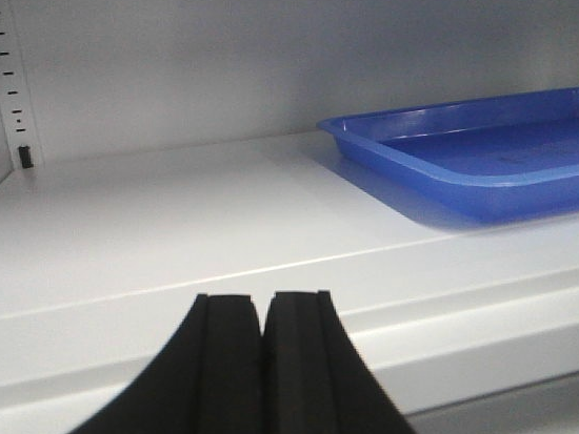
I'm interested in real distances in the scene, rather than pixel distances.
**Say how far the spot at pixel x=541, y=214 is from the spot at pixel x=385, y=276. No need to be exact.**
Approx. 117 millimeters.

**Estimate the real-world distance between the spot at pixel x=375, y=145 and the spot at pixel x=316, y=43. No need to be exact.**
Approx. 267 millimeters.

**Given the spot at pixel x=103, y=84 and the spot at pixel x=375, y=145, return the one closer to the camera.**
The spot at pixel x=375, y=145.

